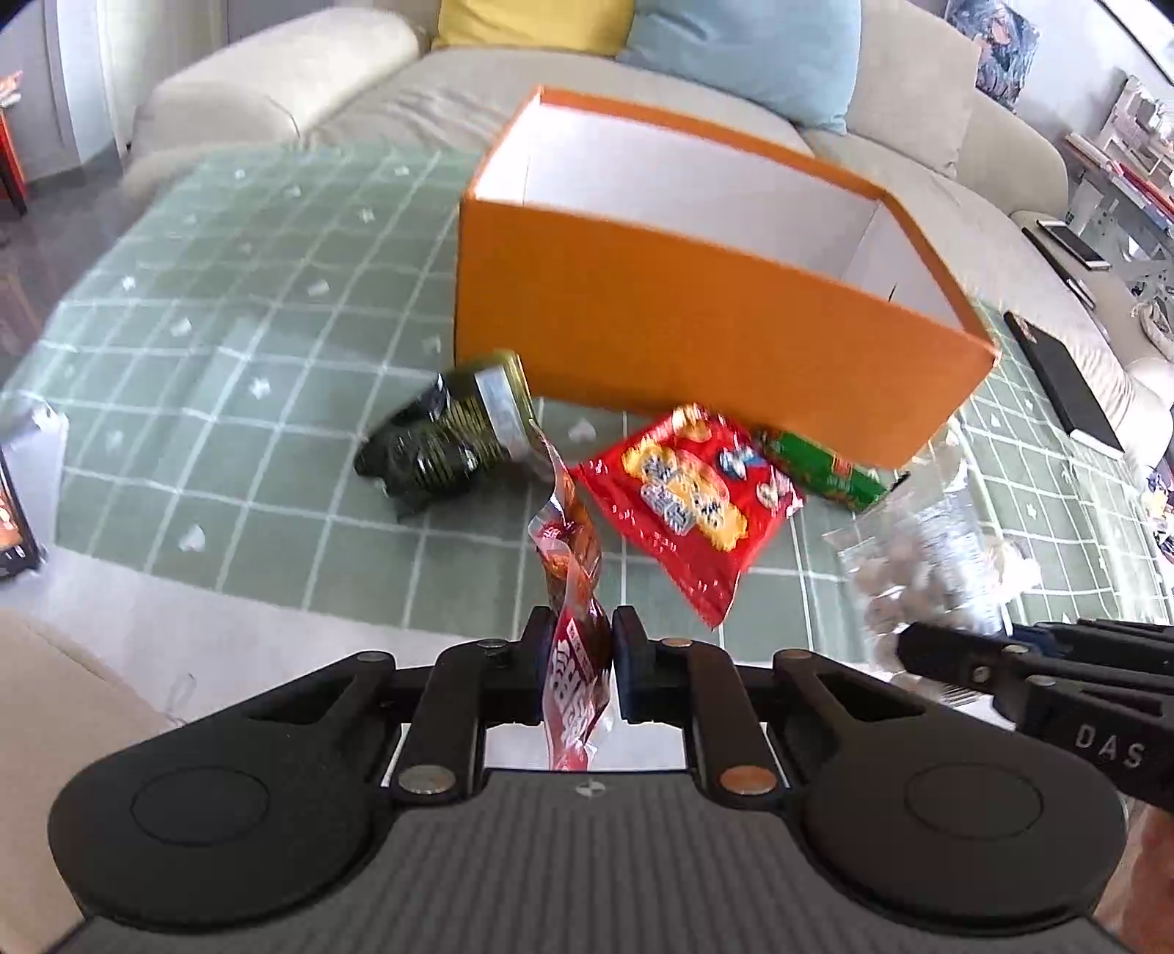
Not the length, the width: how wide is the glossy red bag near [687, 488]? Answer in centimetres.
7.9 centimetres
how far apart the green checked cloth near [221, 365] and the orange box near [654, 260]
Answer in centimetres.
26.4 centimetres
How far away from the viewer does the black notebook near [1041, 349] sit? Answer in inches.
20.0 inches
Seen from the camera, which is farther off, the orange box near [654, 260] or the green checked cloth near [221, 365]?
the green checked cloth
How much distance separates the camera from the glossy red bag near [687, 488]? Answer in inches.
9.7 inches
